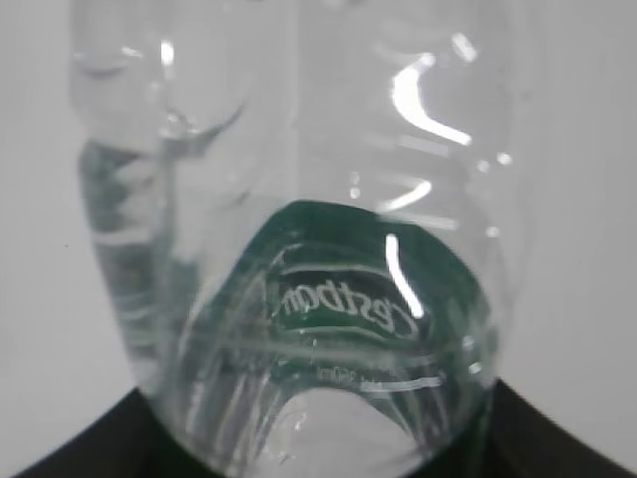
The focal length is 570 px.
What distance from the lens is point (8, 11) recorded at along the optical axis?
8.78 inches

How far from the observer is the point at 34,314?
0.864 feet

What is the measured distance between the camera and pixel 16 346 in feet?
0.827

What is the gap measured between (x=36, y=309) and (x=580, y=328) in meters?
0.276

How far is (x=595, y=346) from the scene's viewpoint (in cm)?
31.4

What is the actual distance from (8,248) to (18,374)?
0.190ft

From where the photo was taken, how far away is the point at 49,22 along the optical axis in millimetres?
250

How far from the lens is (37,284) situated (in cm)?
26.4

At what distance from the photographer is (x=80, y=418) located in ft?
1.032

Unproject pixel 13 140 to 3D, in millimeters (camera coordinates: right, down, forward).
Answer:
(-124, -40, 236)

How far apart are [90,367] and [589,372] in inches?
10.74

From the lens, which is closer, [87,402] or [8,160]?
[8,160]

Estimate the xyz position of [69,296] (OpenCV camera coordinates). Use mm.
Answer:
(-125, 29, 291)

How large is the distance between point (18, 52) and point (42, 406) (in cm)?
16.2

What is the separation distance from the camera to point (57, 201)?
270 mm

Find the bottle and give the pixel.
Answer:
(317, 267)
